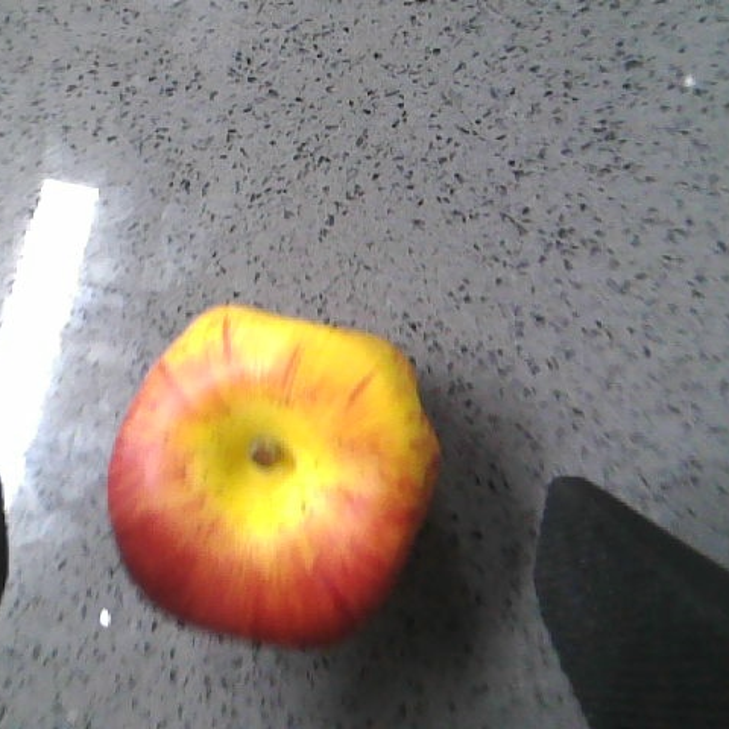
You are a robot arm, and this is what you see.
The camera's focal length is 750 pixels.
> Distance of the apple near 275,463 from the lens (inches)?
6.0 in
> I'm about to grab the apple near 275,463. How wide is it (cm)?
6.4 cm
